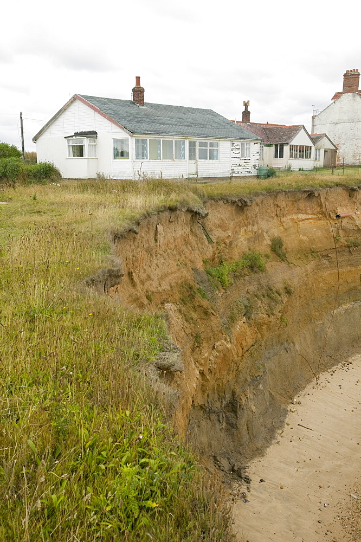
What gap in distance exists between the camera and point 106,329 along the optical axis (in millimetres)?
6023

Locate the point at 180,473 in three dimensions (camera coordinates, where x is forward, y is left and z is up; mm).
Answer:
(3814, 2, -1711)

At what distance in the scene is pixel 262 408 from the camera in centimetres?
1305

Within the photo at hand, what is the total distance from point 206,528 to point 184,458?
0.69 m

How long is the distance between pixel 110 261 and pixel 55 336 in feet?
13.1

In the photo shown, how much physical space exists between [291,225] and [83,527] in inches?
686

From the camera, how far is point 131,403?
14.7 ft

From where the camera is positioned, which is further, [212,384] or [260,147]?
[260,147]

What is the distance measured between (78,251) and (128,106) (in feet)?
63.8

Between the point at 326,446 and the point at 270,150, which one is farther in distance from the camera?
the point at 270,150

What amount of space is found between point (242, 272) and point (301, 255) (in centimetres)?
419

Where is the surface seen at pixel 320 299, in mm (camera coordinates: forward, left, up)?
(18766, -5809, -1202)

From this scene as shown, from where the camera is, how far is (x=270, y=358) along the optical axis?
48.8 feet

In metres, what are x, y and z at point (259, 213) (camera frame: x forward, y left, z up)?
(18.06, -3.17, 2.30)

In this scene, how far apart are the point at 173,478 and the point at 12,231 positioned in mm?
8298

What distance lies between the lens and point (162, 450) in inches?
158

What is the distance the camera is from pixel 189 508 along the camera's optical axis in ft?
11.8

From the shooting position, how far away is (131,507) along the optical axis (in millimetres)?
3387

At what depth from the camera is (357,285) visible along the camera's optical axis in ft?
67.2

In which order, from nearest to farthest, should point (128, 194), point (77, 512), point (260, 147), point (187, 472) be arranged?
point (77, 512) < point (187, 472) < point (128, 194) < point (260, 147)

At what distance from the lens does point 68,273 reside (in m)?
7.91

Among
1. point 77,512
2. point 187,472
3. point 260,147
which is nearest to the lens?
point 77,512

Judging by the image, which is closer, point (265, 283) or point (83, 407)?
point (83, 407)
